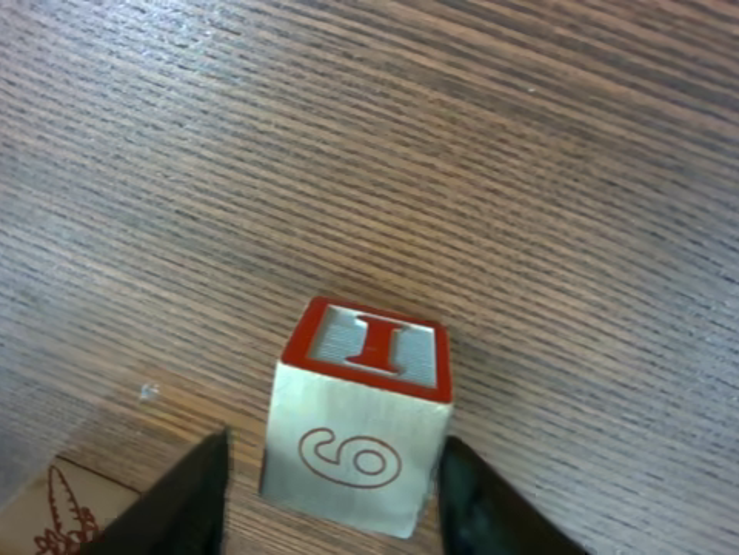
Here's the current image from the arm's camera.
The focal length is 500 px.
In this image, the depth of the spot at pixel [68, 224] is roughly 11 cm.
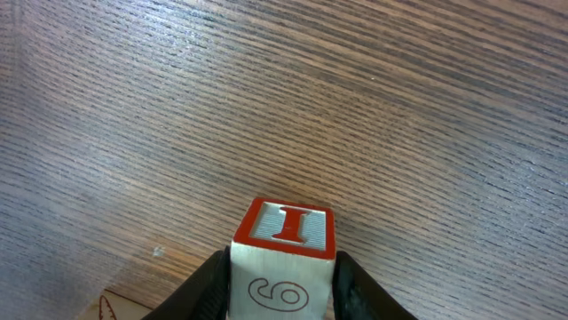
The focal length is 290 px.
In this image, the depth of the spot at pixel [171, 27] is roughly 9 cm.
